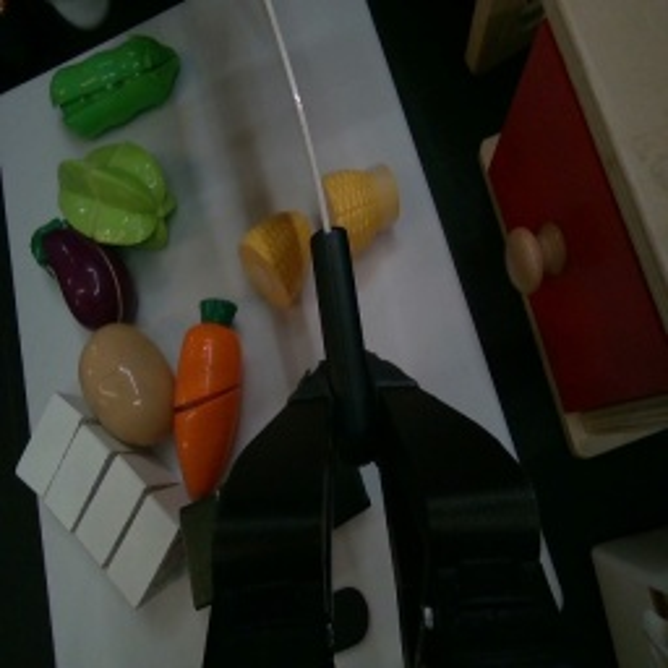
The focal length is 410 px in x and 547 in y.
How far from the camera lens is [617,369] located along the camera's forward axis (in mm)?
168

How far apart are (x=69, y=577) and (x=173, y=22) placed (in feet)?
0.948

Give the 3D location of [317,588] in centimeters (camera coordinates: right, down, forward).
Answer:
(-0.3, 3.4, 7.2)

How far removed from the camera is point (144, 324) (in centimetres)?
25.7

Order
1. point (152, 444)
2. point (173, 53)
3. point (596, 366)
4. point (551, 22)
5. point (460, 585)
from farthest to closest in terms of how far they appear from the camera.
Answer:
point (173, 53), point (152, 444), point (596, 366), point (551, 22), point (460, 585)

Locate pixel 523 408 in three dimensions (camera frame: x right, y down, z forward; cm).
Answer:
(10.5, 3.2, 22.8)

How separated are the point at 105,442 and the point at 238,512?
0.563 ft

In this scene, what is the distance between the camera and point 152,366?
0.223m

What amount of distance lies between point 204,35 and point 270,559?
1.008 feet

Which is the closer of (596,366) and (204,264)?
(596,366)

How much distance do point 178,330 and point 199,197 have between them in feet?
0.224

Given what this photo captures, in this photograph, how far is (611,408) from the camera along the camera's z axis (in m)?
0.193

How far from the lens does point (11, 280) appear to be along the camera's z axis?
273 mm

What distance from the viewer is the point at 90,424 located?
214 mm

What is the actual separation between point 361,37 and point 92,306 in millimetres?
217

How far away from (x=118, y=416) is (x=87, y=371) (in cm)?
2.5

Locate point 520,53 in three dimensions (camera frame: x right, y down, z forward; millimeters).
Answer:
(121, -137, 265)

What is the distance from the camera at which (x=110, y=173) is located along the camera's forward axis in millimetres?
237

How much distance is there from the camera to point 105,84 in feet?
0.869

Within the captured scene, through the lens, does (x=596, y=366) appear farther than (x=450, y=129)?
No

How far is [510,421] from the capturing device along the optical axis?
0.227m

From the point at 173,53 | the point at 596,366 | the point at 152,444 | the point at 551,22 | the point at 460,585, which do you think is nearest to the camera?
the point at 460,585

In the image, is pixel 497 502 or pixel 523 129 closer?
pixel 497 502
